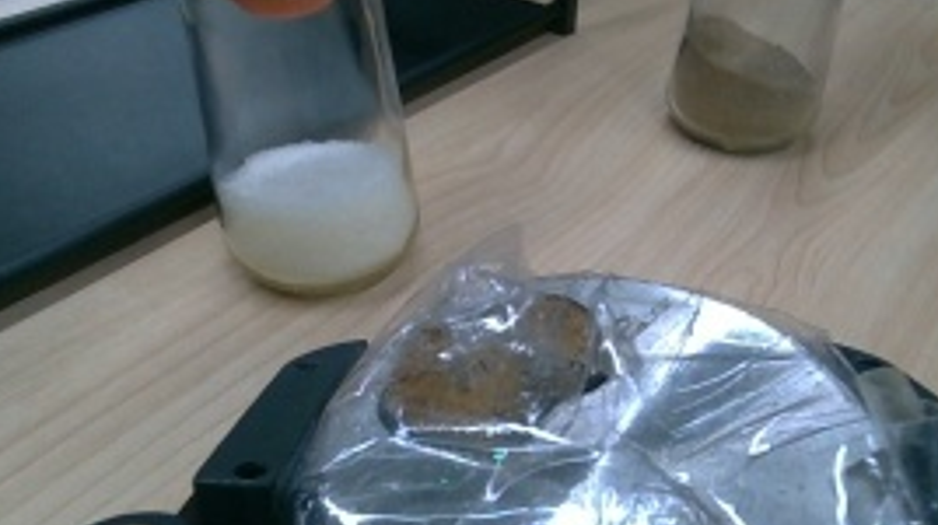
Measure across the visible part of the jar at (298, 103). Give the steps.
Physical span: about 6.6 cm
Edges: (205, 119), (395, 88)
Apparent span = sqrt((395 - 205)^2 + (119 - 88)^2) = 193 px
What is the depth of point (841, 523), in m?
0.069
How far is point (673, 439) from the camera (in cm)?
7.7
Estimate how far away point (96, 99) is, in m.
0.388
